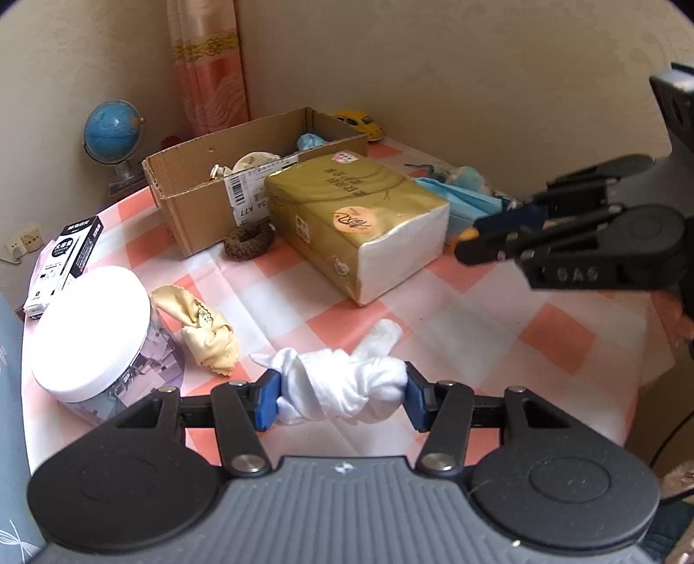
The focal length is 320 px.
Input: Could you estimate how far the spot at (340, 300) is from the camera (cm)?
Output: approximately 25.0 centimetres
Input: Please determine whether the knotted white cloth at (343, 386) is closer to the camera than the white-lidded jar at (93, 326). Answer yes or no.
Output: yes
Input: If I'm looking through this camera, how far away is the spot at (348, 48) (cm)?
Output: approximately 43.5 centimetres
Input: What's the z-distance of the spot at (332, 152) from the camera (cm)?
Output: approximately 30.9 centimetres
